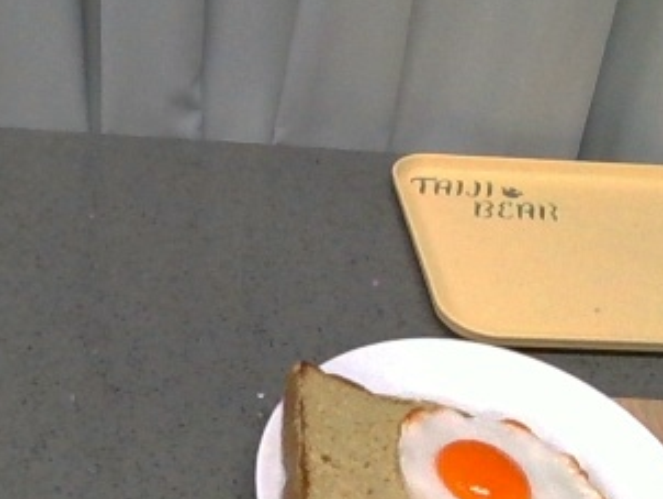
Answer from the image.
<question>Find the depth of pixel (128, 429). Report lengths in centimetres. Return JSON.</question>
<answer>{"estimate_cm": 44.5}</answer>
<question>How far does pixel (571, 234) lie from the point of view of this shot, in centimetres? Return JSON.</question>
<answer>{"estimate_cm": 67.8}</answer>
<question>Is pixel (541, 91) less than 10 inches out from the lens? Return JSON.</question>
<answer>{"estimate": false}</answer>
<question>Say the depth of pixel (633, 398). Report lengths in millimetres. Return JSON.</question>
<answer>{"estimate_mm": 520}</answer>
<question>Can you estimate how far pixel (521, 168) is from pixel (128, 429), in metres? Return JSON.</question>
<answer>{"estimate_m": 0.432}</answer>
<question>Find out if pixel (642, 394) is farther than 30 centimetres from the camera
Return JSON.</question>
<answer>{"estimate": true}</answer>
